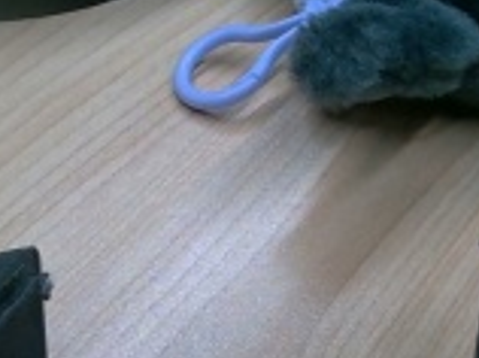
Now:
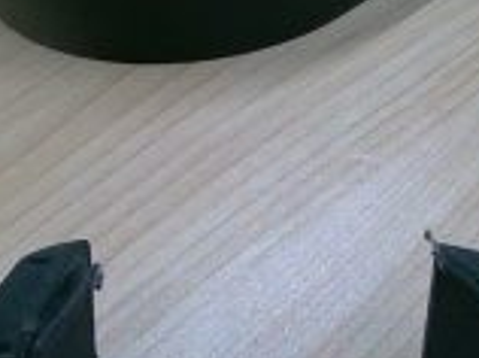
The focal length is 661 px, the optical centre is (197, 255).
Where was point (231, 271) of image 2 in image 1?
[75, 201]
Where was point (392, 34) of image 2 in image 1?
out of view
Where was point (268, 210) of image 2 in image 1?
[110, 145]
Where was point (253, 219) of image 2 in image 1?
[95, 154]
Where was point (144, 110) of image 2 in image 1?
out of view
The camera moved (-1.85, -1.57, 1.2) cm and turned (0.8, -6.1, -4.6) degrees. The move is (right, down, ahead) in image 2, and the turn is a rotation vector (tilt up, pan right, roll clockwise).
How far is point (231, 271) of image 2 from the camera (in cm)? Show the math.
In image 1: (75, 201)
Lens distortion: small
Without the rotation = (75, 201) rotated by (-0.8, 6.1, 4.6) degrees = (151, 204)
Disparity in x = 151 - 231 = -80 px
Pixels from centre = 151 - 197 = -46 px
Depth = (focal length * move right - pixels from centre * move ahead) / disparity = (661 * (-1.85) - (-46) * 1.2) / (-80) = (-1222.85 - (-55.2)) / (-80) = -1167.65 / (-80) = 14.6 cm
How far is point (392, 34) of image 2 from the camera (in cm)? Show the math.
In image 1: out of view, so can't triangulate
Depth ≈ 18.8 cm
